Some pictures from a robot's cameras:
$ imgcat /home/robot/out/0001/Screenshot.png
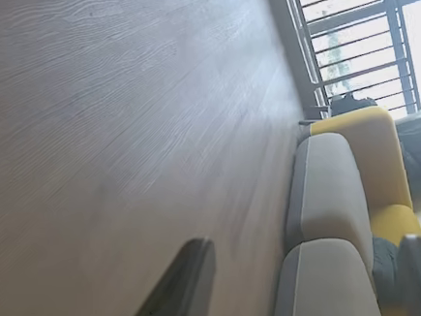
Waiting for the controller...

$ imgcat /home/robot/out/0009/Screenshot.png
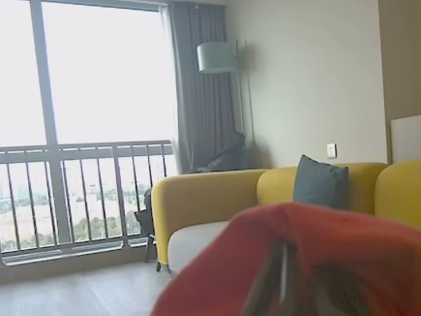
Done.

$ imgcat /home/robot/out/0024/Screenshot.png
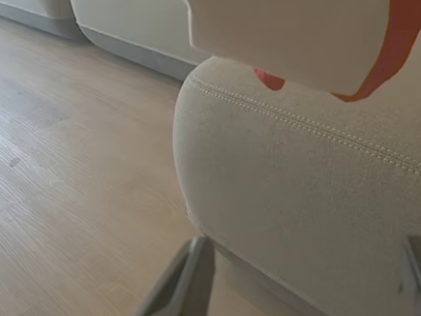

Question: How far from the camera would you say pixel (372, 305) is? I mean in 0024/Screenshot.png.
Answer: 0.47 metres.

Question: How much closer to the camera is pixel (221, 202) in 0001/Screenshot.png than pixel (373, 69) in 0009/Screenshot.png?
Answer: 0.83 metres.

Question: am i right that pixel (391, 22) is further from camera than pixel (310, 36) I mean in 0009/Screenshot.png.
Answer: No.

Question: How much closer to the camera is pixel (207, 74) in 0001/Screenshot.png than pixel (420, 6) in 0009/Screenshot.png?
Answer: 0.64 metres.

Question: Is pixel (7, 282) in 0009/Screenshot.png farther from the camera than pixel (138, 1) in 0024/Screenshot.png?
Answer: Yes.

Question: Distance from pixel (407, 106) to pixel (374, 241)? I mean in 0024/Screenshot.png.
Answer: 0.14 metres.

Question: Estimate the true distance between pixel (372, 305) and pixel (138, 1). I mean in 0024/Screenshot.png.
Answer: 1.12 metres.

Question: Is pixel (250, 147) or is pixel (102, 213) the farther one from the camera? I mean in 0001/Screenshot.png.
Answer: Pixel (250, 147).

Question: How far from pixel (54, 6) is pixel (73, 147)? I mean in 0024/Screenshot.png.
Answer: 0.73 metres.

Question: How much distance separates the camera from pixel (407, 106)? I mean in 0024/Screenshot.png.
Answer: 0.44 metres.

